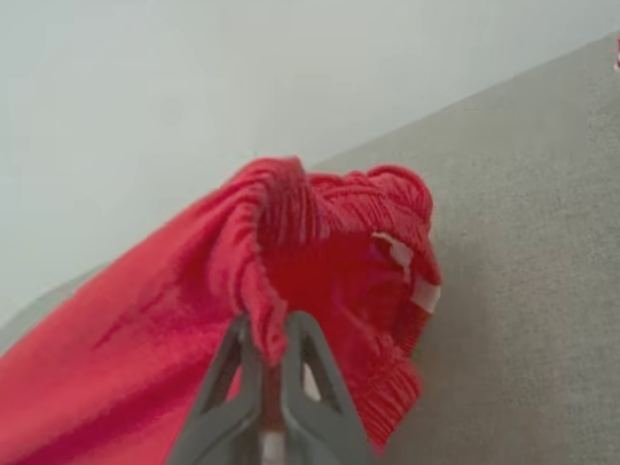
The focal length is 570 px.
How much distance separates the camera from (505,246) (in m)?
0.27

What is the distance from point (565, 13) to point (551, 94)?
202 millimetres

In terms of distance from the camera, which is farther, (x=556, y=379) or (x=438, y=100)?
(x=438, y=100)

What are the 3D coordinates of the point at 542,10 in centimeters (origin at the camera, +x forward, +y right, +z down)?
(51.7, 19.9, -18.8)

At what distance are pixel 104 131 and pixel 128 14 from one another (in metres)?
0.14

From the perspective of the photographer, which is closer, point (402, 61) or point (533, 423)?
point (533, 423)

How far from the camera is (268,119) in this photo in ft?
2.07

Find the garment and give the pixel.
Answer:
[77,431]

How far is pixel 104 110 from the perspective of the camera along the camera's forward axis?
2.196 feet

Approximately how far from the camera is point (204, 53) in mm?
607

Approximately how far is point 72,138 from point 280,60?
11.21 inches

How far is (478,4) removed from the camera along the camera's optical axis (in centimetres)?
52.5

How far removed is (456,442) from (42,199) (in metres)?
0.71

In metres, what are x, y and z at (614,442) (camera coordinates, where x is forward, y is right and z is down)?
(0.170, 0.095, 0.065)

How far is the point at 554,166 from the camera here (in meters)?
0.29

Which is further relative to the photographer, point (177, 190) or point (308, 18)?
point (177, 190)

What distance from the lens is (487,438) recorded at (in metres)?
0.20

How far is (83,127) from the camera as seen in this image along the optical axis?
688mm
